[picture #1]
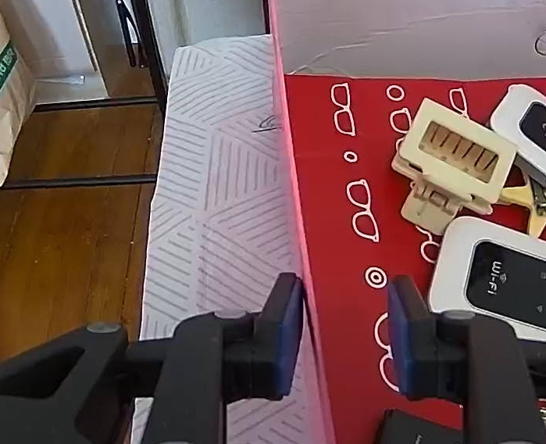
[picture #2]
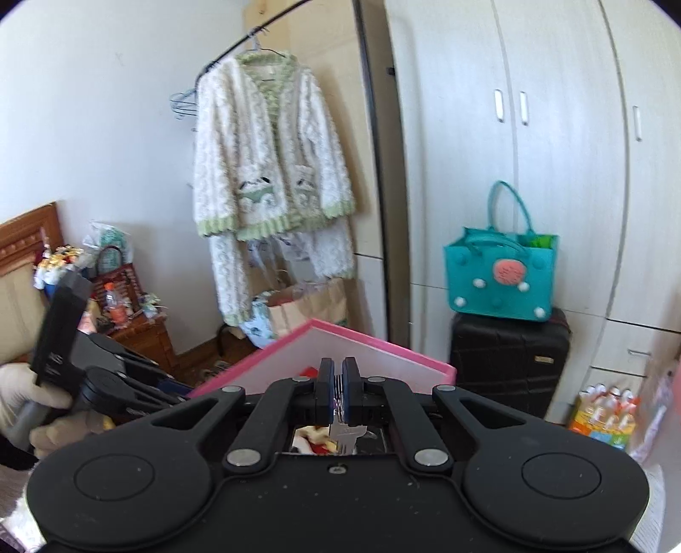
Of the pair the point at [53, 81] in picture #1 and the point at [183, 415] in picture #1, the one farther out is the point at [53, 81] in picture #1.
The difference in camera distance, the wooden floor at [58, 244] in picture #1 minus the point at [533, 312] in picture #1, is 87.8 centimetres.
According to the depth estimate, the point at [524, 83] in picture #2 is 61.6 centimetres from the camera.
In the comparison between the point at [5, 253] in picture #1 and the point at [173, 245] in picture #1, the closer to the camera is the point at [173, 245] in picture #1.
